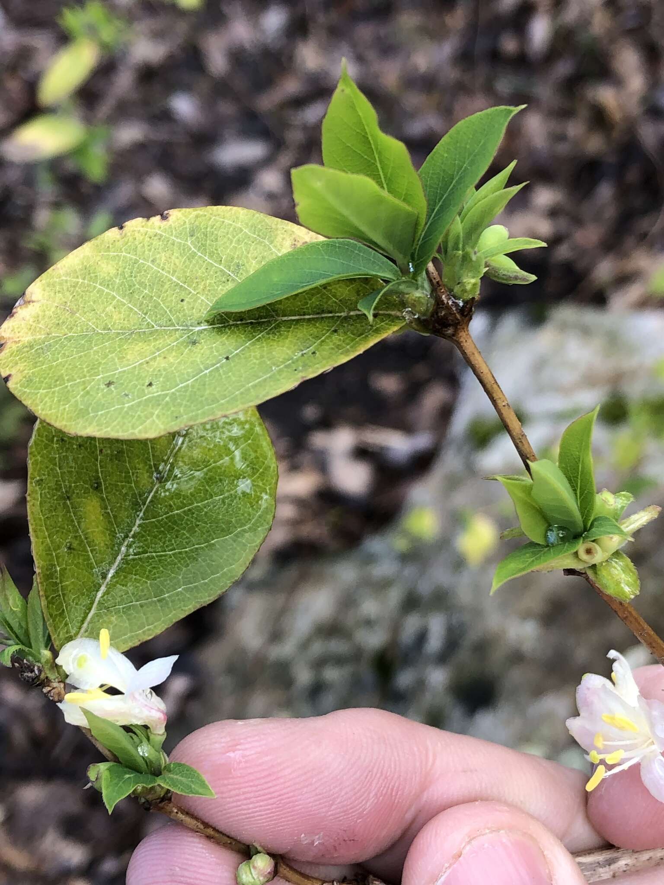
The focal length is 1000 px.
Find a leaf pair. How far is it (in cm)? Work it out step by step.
Location: (560, 509)
Edges: (493, 590), (598, 406)
Size in the image = √((598 - 493)² + (590 - 406)²) = 212 px
Real size ≈ 2.4 cm
Distance = focal length × real size / size in the image = 1000 × 2.4 / 212 = 11.3 cm
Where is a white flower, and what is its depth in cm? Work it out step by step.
Location: (117, 675)
Edges: (56, 661), (164, 707)
Size in the image = √((164 - 56)² + (707 - 661)²) = 117 px
Real size ≈ 1.4 cm
Distance = focal length × real size / size in the image = 1000 × 1.4 / 117 = 12.0 cm
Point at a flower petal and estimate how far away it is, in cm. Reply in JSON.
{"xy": [95, 666], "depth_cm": 12.1}
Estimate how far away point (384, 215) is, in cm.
10.5
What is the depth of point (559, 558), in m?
0.111
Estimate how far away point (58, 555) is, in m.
0.128
